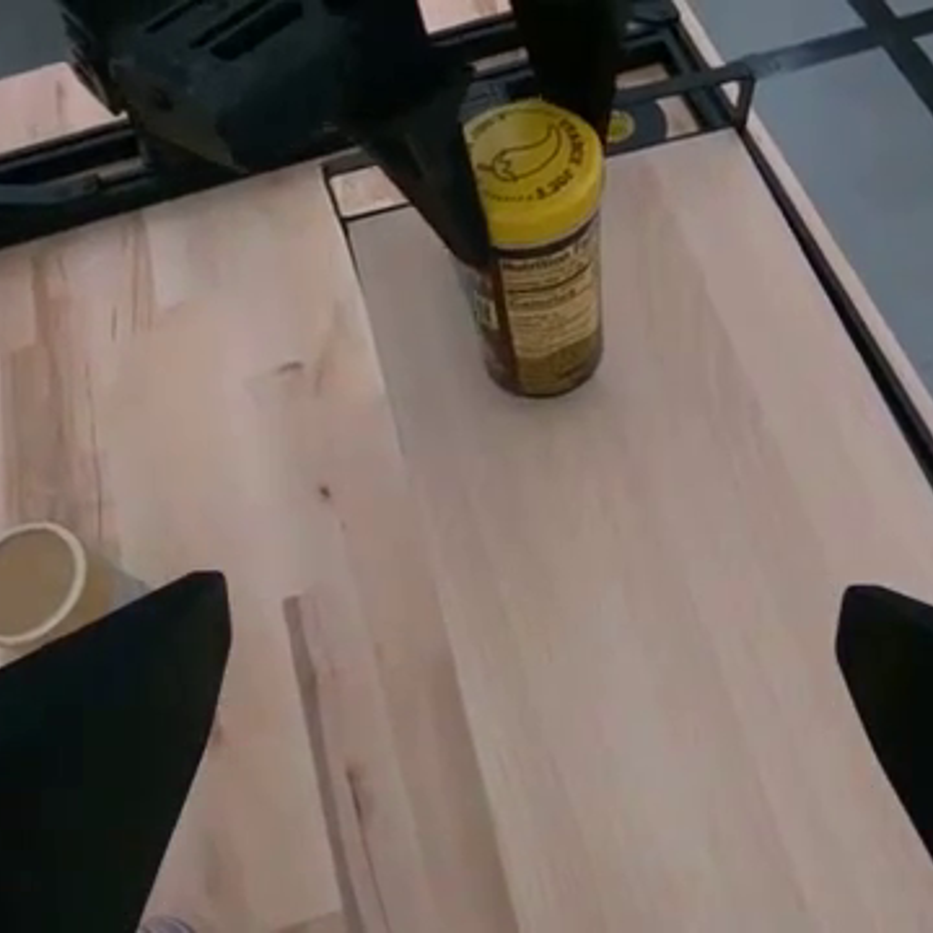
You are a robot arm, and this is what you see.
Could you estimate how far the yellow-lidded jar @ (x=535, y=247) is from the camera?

25.4 centimetres

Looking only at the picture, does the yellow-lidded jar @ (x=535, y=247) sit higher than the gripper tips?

yes

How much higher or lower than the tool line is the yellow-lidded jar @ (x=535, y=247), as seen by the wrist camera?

up: 3.1 centimetres

